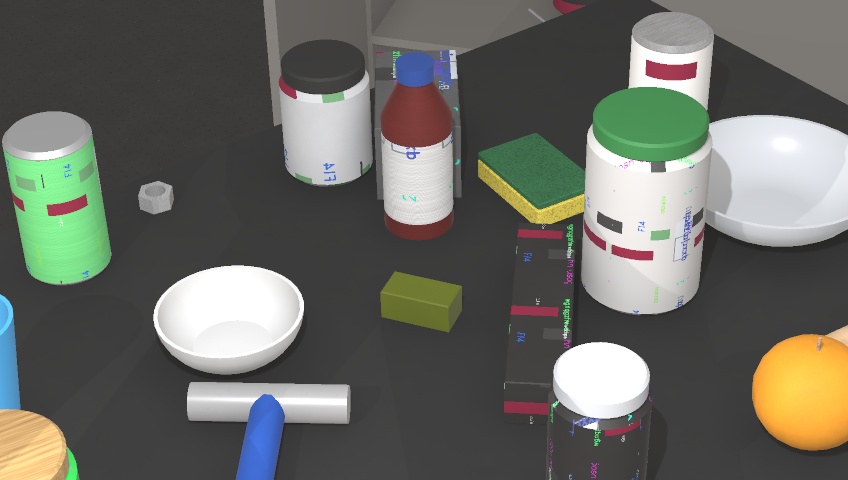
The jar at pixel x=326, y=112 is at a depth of 1.34 m.
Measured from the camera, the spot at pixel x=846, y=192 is 1.34 m away.
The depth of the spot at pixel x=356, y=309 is 1.26 m.
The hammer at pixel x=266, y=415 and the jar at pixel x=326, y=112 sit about 0.31 m from each other.
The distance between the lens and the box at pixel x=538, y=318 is 1.18 m.
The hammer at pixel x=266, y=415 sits 1.12 m from the camera.
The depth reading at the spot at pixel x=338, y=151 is 1.37 m.
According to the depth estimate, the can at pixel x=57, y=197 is 1.24 m from the camera.
